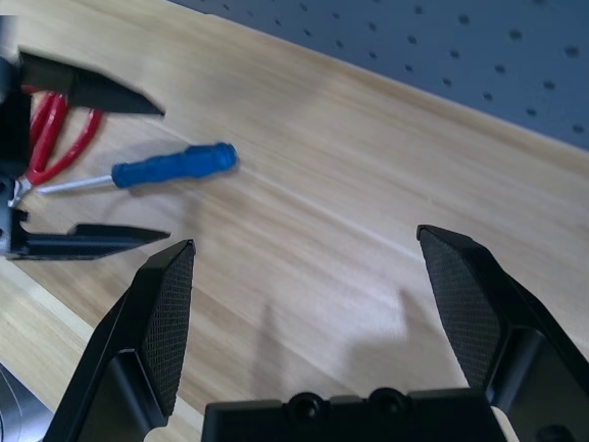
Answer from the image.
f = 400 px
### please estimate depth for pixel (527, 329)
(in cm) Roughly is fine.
8 centimetres

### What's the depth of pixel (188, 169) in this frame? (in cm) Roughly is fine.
27 centimetres

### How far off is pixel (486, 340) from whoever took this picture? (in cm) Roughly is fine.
9 centimetres

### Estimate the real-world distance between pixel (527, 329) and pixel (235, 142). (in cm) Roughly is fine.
23 centimetres

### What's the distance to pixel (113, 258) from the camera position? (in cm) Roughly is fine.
27 centimetres

